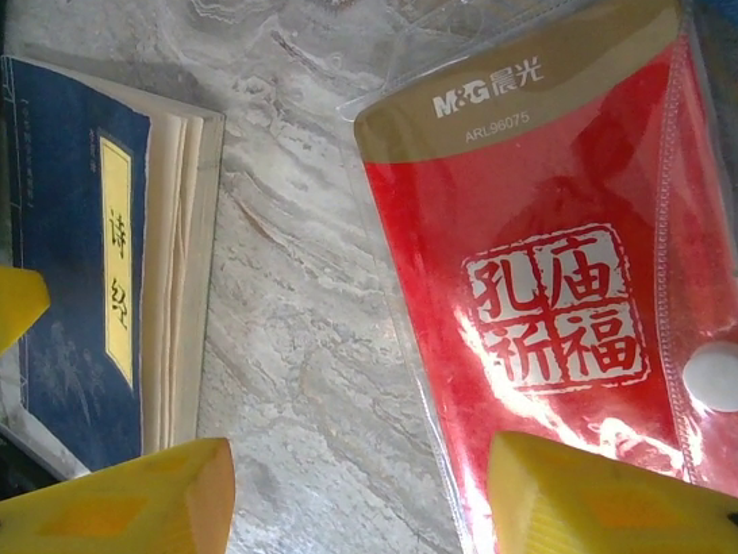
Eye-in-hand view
Operator: Depth comparison between the pouch located at <557, 274> and the spot at <114, 138>: which is farther? Tell me briefly.
Robot: I'd go with the spot at <114, 138>.
